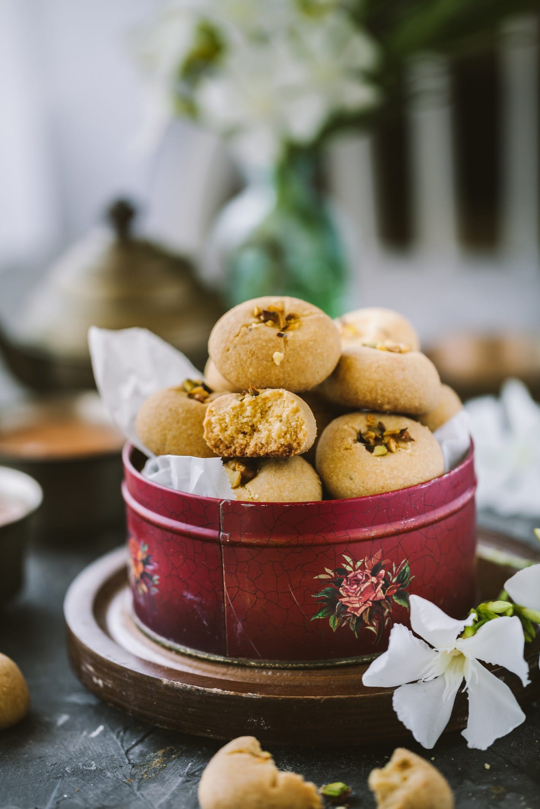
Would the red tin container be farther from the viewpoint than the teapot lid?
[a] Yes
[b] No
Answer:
[b] No
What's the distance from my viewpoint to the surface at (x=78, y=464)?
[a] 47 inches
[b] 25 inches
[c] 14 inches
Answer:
[b] 25 inches
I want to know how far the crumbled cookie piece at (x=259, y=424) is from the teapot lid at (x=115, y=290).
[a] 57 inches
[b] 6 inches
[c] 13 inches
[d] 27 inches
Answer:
[c] 13 inches
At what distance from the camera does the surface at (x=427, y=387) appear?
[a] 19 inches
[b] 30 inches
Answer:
[a] 19 inches
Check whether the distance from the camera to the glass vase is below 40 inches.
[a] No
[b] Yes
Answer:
[b] Yes
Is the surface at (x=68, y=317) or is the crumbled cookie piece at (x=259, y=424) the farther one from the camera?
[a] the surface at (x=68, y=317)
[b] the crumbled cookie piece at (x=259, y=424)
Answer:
[a] the surface at (x=68, y=317)
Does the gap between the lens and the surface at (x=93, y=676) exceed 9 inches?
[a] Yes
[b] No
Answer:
[a] Yes
